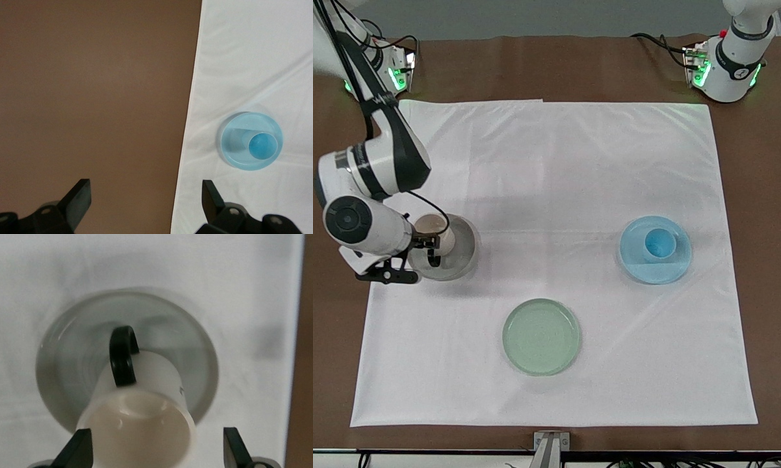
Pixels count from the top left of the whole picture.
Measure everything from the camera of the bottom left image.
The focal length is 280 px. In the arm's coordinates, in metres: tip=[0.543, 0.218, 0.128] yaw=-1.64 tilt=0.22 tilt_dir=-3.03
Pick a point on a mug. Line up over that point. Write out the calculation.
Mug: pixel (142, 432)
Where the gripper would land: (158, 383)
Gap right in the image ≈ -0.019 m
Gap up in the image ≈ -0.074 m
Image right, in the arm's axes = (cos(yaw), sin(yaw)) = (cos(-1.64), sin(-1.64)) = (-0.069, -0.998)
Image up, in the arm's axes = (-sin(yaw), cos(yaw)) = (0.998, -0.069)
Move = gap right · image right + gap up · image up = -0.019 · (-0.069, -0.998) + (-0.074) · (0.998, -0.069) = (-0.073, 0.024) m
Goal = tip + move = (0.543, 0.218) + (-0.073, 0.024) = (0.470, 0.242) m
Distance to move = √((-0.073)² + 0.024²) = 0.077 m
Lined up before the move (within 0.02 m)? 0.077 ≥ 0.02, so no
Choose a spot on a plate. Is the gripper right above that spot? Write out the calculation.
Plate: pixel (60, 371)
Where the gripper would land: (158, 383)
Gap right in the image ≈ -0.101 m
Gap up in the image ≈ -0.016 m (as if seen from straight overhead; perspective puts the point's pixel above the landing spot)
Image right, in the arm's axes = (cos(yaw), sin(yaw)) = (cos(-1.64), sin(-1.64)) = (-0.069, -0.998)
Image up, in the arm's axes = (-sin(yaw), cos(yaw)) = (0.998, -0.069)
Move = gap right · image right + gap up · image up = -0.101 · (-0.069, -0.998) + (-0.016) · (0.998, -0.069) = (-0.009, 0.102) m
Goal = tip + move = (0.543, 0.218) + (-0.009, 0.102) = (0.534, 0.320) m
Distance to move = √((-0.009)² + 0.102²) = 0.102 m
Lined up (within 0.02 m)? 0.102 ≥ 0.02, so no
